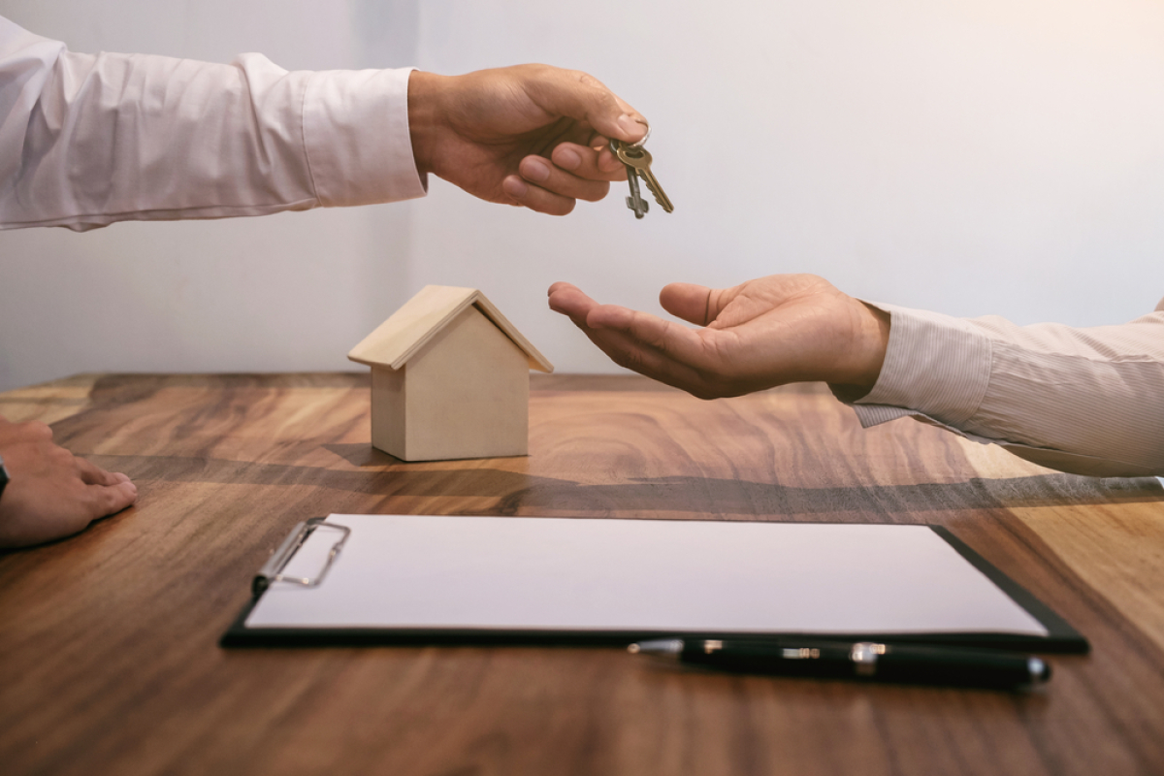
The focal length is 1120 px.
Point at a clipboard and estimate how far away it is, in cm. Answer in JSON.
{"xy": [633, 585], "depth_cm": 41.4}
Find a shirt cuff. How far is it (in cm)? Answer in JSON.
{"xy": [927, 369], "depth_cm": 60.4}
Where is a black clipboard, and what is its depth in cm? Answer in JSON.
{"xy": [622, 634], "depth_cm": 37.8}
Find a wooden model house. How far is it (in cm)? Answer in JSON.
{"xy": [448, 379], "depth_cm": 63.5}
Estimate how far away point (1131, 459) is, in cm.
59.6
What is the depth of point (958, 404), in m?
0.613
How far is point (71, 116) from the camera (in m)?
0.691
